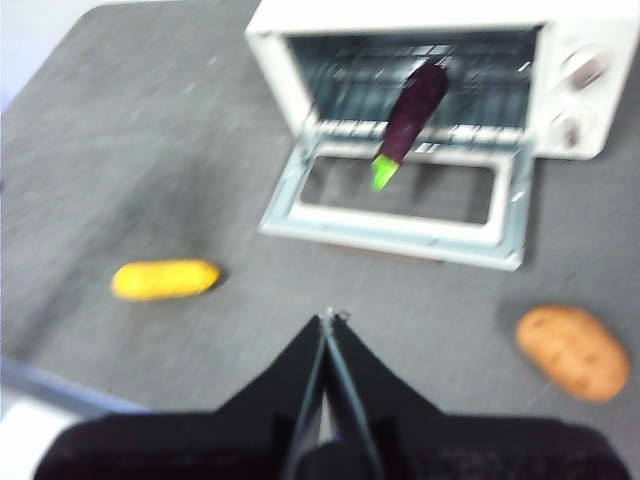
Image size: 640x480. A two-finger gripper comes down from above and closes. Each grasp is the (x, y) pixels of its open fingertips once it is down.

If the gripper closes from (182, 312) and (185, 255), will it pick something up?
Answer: Yes

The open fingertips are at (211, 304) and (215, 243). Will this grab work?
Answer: No

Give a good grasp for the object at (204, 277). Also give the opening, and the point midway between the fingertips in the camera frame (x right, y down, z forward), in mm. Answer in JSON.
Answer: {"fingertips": [[165, 315], [175, 256]], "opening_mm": 81, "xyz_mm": [-198, 58, 567]}

